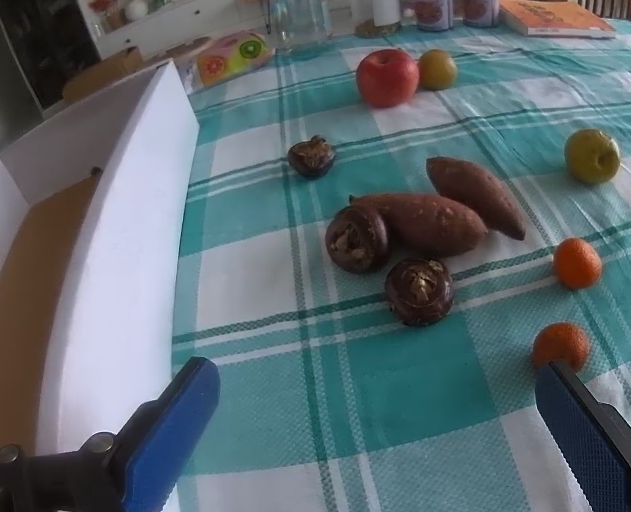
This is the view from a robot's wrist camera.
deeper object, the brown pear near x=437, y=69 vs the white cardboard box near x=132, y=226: brown pear
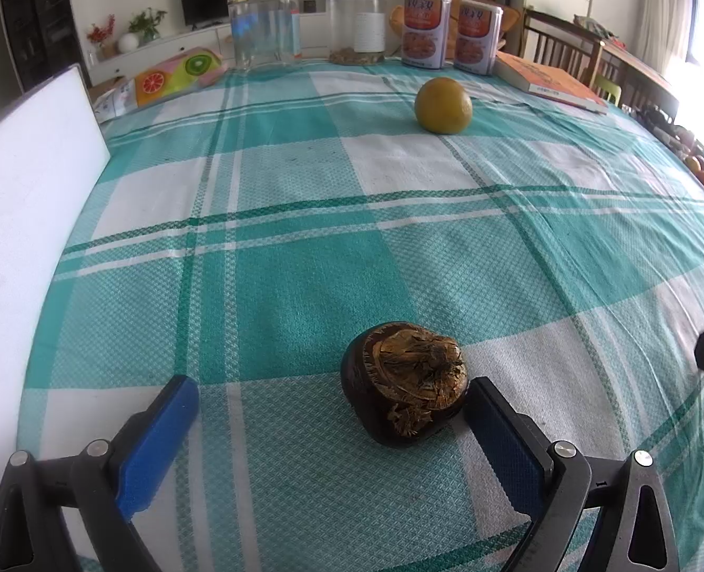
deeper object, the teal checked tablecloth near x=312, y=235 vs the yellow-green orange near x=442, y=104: yellow-green orange
